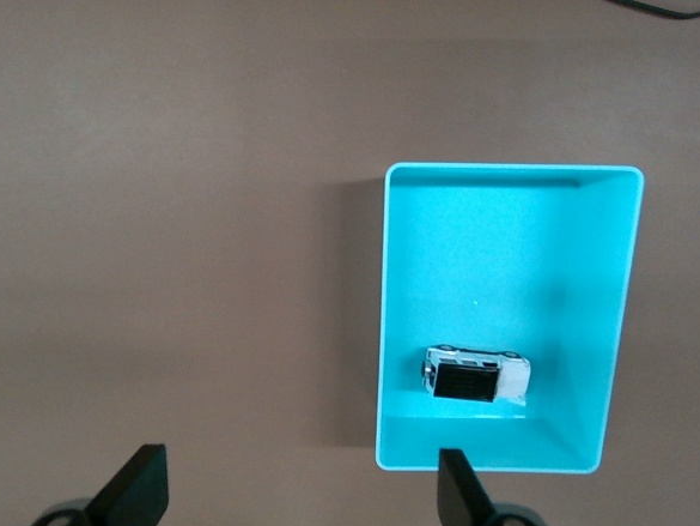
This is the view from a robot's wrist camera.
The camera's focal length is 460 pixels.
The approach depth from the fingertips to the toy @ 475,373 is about 33 cm.
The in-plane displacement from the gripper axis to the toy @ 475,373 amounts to 17 cm right and 7 cm down.
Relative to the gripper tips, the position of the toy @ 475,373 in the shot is higher.
